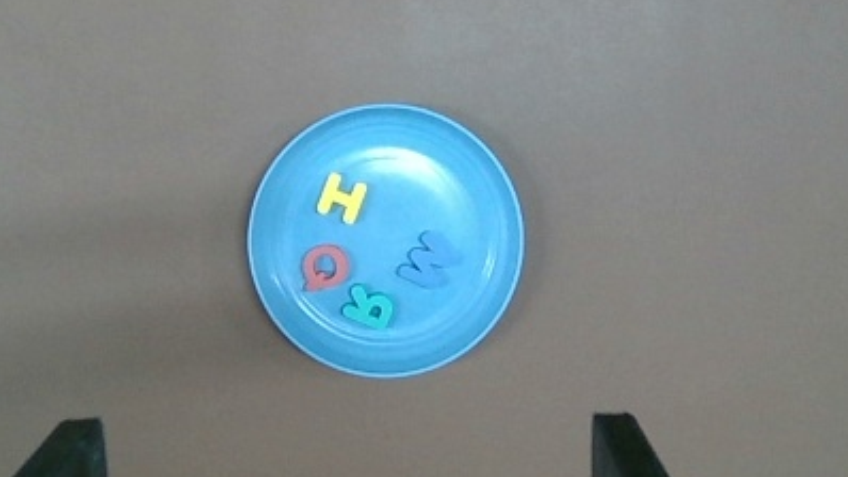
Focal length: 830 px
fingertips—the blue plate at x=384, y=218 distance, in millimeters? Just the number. 445
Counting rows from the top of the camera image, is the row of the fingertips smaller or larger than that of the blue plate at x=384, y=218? larger
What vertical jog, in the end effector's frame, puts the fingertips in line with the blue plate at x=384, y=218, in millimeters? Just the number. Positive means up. -59
